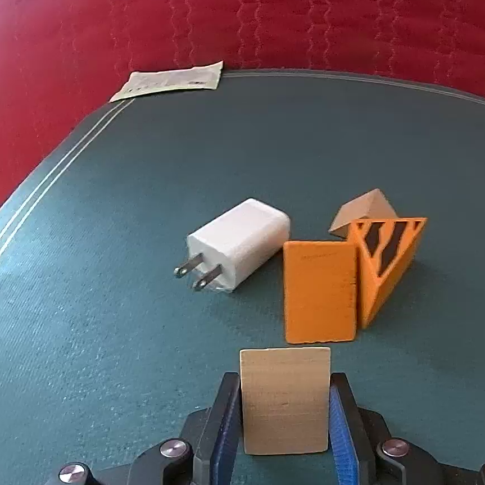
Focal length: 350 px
Need the white charger at (228, 249)'s length.
=> About 5.0 cm
Quick check: the white charger at (228, 249) wider than 1.6 cm? (Y/N)
=> Y
Tell me the distance between the camera and the white charger at (228, 249).
=> About 15.0 cm
Find the distance between the orange block at (318, 271) and the white charger at (228, 249).
=> About 4.1 cm
